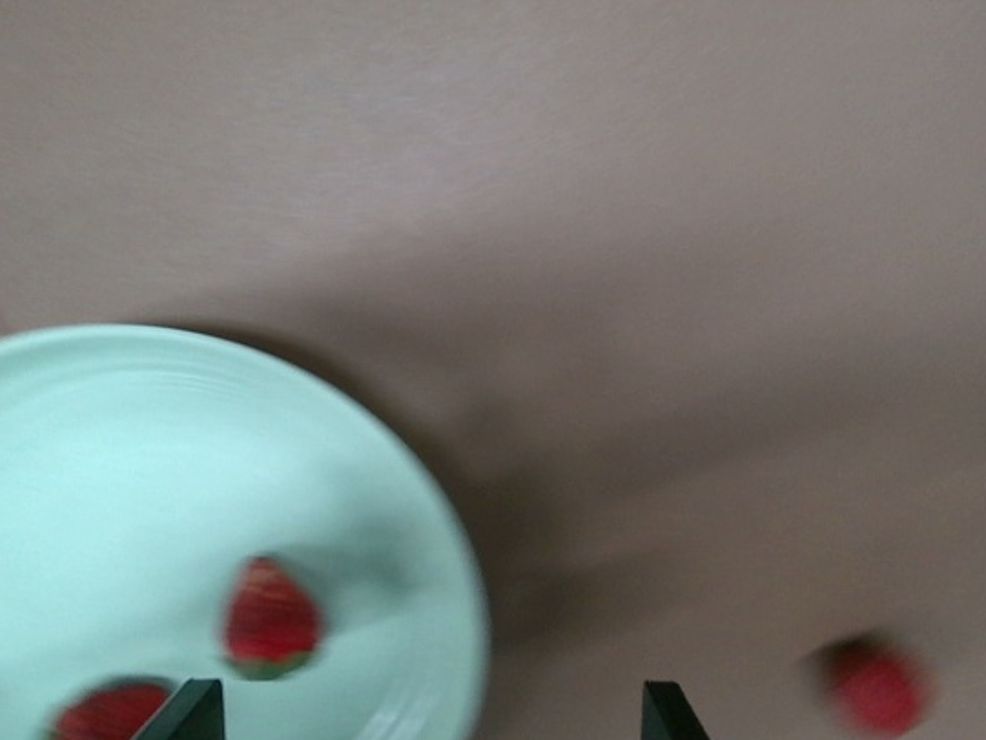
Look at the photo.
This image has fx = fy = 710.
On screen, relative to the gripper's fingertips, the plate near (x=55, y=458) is higher.
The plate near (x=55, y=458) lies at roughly 0.213 m from the camera.
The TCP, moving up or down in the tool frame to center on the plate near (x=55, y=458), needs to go 0.049 m up.
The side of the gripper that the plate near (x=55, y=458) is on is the left.
